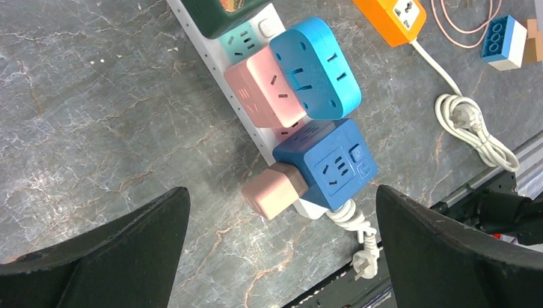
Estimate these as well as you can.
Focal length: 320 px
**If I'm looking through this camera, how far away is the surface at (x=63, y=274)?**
Around 6.7 centimetres

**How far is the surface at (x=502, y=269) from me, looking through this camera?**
Around 6.1 centimetres

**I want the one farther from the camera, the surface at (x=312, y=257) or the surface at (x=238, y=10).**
The surface at (x=312, y=257)

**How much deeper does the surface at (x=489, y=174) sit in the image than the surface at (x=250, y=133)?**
Around 19.4 centimetres

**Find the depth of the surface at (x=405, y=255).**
Around 11.1 centimetres

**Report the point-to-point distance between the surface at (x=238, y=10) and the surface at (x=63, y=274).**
Around 19.9 centimetres

